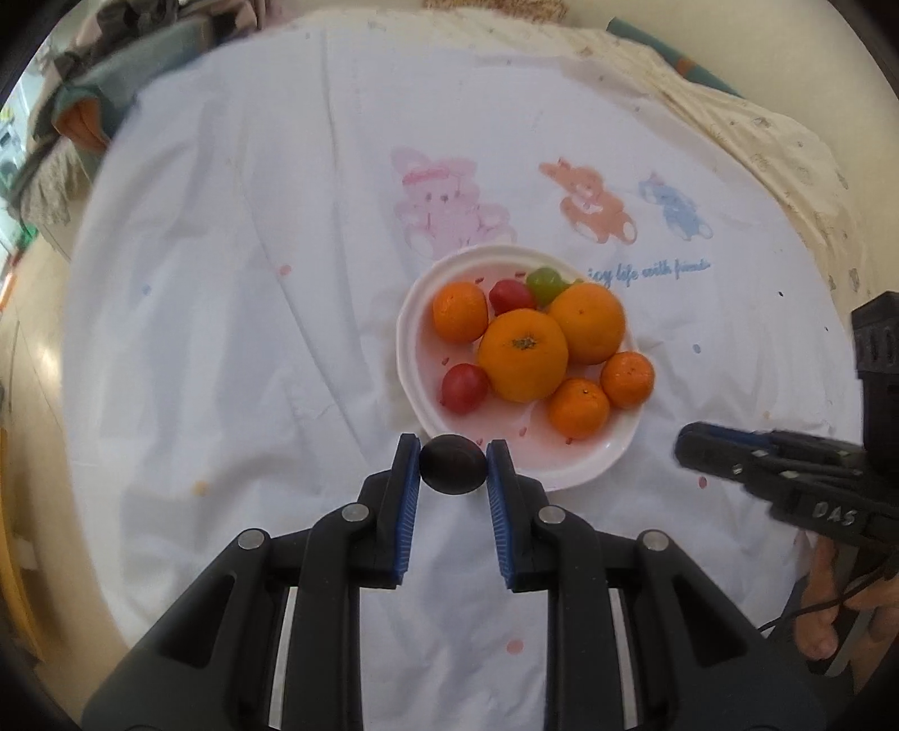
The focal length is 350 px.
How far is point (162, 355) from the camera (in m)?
0.185
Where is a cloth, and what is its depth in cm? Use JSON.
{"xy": [253, 281], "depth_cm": 22.8}
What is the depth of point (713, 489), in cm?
22.2
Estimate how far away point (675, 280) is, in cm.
31.9
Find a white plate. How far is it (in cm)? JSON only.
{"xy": [585, 470], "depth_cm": 21.4}
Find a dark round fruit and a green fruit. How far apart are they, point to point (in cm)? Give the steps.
Dark round fruit: pixel (453, 464), depth ≈ 11.5 cm
Green fruit: pixel (545, 283), depth ≈ 26.4 cm
Difference in the image plane ≈ 12.3 cm
Depth difference = 26.4 − 11.5 = 14.9 cm
Distance = √(difference in the image plane² + depth difference²) = √(12.3² + 14.9²) = 19.3 cm
